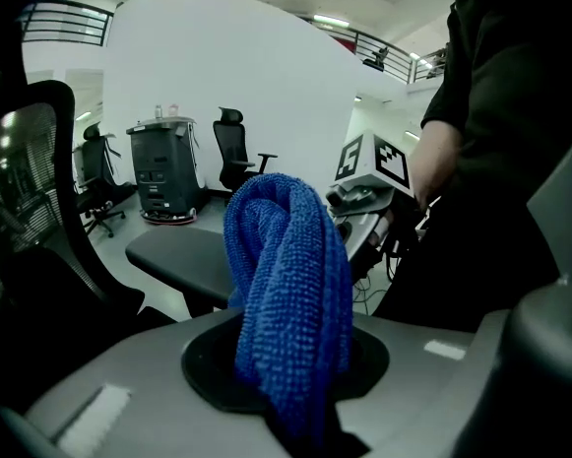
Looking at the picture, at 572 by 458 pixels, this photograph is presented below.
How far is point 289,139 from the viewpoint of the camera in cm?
159.6

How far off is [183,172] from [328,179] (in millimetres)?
1707

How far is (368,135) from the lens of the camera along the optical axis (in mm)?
128

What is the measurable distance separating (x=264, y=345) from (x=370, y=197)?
15.1 cm

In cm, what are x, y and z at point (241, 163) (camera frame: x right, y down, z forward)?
(-37.9, -56.4, 119.2)

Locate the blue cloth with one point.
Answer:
(288, 270)

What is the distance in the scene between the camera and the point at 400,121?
319.4 centimetres

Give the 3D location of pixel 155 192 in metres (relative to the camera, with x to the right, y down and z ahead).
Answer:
(-1.271, -0.363, 1.135)

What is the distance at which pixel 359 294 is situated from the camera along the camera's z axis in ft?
3.39

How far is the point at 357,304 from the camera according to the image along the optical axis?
0.97m

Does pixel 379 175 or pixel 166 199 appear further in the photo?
pixel 166 199

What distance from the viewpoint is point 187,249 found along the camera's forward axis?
0.479 feet

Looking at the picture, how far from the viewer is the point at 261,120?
1447 mm

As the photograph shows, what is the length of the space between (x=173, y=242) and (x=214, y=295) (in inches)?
3.40

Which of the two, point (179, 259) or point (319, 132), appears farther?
point (319, 132)

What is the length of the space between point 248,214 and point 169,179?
60.38 inches

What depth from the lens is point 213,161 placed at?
5.370 ft

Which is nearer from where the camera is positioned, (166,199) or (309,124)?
(166,199)

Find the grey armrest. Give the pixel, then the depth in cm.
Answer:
(186, 254), 14.1 cm
